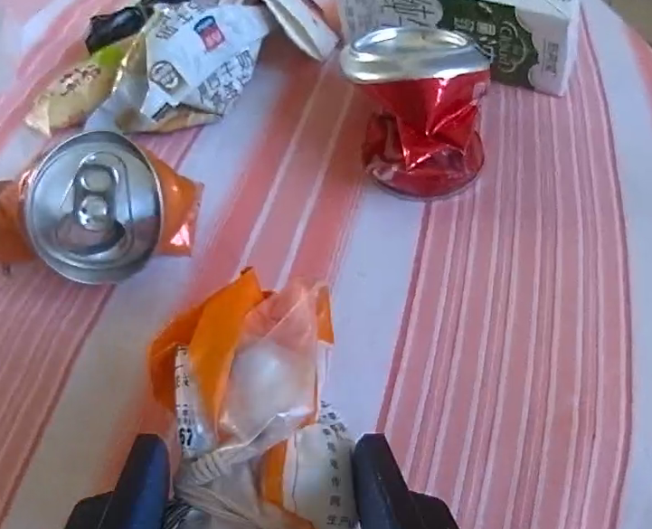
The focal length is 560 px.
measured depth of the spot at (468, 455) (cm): 15.8
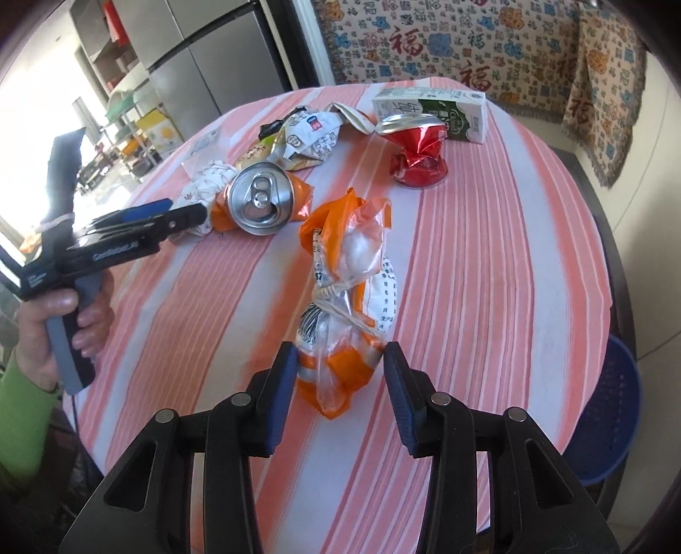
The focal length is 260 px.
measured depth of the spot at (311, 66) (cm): 73.7
